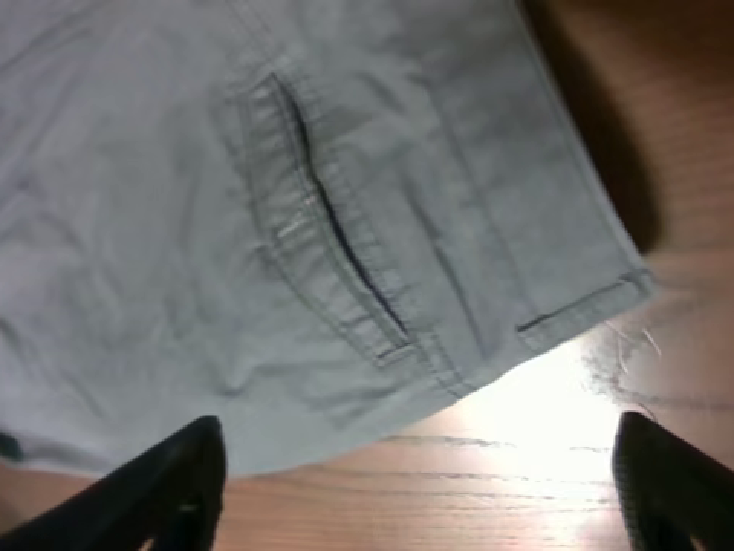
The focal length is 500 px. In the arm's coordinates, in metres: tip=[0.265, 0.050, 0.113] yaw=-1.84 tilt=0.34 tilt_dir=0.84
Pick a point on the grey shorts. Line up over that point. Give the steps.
Grey shorts: pixel (276, 227)
Spot straight below the gripper: (494, 303)
Gap right in the image: about -0.099 m
Gap up in the image: about 0.018 m
Image right, in the arm's axes = (cos(yaw), sin(yaw)) = (cos(-1.84), sin(-1.84)) = (-0.266, -0.964)
Image up, in the arm's axes = (-sin(yaw), cos(yaw)) = (0.964, -0.266)
Move = gap right * image right + gap up * image up = -0.099 * (-0.266, -0.964) + 0.018 * (0.964, -0.266) = (0.044, 0.091) m
Goal = tip + move = (0.265, 0.050) + (0.044, 0.091) = (0.309, 0.141) m
Distance to move = sqrt(0.044^2 + 0.091^2) = 0.101 m
Lined up before moving (within 0.02 m)? 0.101 >= 0.02, so no
